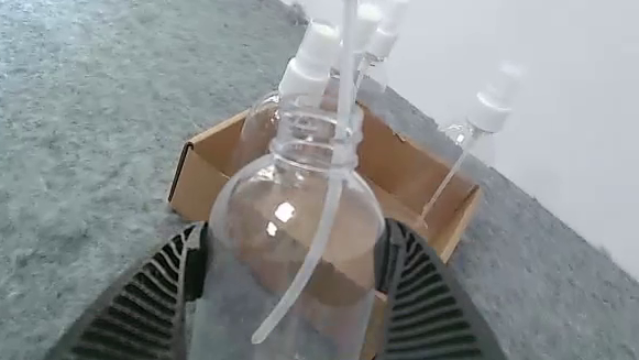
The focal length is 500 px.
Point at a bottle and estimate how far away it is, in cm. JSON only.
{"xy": [266, 214], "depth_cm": 12.0}
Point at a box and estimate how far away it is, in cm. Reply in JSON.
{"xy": [207, 151], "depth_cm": 29.1}
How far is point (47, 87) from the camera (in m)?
0.36
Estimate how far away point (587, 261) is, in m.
0.42
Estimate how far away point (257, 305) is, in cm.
12.0
